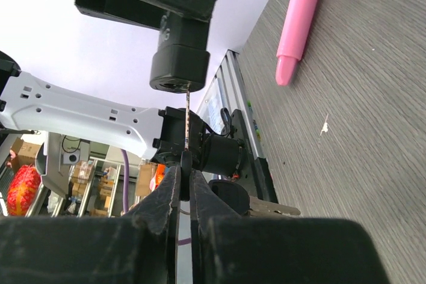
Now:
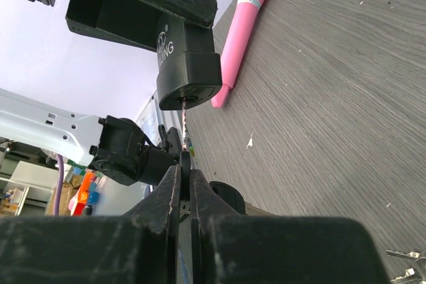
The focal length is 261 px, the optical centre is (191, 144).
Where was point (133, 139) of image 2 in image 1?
[193, 128]
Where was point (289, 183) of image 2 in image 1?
[379, 182]
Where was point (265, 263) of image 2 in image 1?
on the gripper
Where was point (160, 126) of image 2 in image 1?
[223, 110]
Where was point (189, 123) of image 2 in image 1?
[253, 103]
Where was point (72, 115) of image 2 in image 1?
[133, 109]
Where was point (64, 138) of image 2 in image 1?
[128, 133]
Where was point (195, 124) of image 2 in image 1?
[260, 105]
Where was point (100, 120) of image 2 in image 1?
[160, 112]
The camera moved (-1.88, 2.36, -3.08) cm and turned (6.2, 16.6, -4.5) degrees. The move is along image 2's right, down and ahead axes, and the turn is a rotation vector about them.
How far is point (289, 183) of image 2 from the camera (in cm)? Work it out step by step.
Match in image 1: (379, 182)
Lens distortion: small
Corrected for the turn = (379, 182) rotated by (-6.2, -16.6, 4.5) degrees = (281, 214)
Shift in y = 214 − 183 = 31 px
Pixels from centre = 214 − 144 = 70 px
Depth = (focal length × move down − pixels from centre × move ahead) / shift = (261 × 2.36 − 70 × (-3.08)) / 31 = (615.96 − (-215.6)) / 31 = 831.56 / 31 = 26.8 cm
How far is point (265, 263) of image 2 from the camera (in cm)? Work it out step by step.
Match in image 1: it moves with the camera, so can't triangulate
Depth ≈ 3.1 cm
